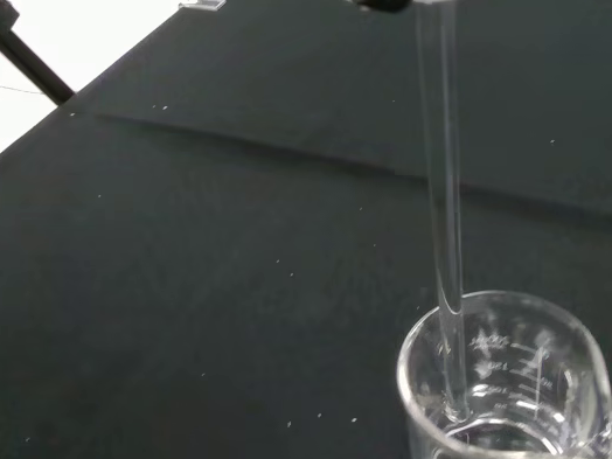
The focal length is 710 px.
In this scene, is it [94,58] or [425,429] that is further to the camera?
[94,58]

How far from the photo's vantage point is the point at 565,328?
0.808ft

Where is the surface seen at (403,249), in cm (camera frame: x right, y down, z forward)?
(5.7, 1.2, 41.7)

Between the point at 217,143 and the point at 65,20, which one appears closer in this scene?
the point at 217,143

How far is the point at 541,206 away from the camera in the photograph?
0.422 metres

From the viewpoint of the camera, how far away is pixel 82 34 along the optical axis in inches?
88.78

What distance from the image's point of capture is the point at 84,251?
465mm

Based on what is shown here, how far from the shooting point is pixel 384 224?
434 millimetres

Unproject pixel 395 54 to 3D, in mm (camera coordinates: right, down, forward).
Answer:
(72, -141, 575)

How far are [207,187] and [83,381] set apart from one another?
0.160 m

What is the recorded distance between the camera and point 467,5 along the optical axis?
0.613 meters

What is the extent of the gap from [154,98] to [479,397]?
1.300 ft

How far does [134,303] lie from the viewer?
424mm

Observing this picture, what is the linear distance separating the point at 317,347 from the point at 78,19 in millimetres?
2230

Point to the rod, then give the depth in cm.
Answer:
[446,231], 41.6 cm

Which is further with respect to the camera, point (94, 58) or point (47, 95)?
point (94, 58)

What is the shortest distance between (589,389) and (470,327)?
0.154 ft

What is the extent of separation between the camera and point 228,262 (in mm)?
435
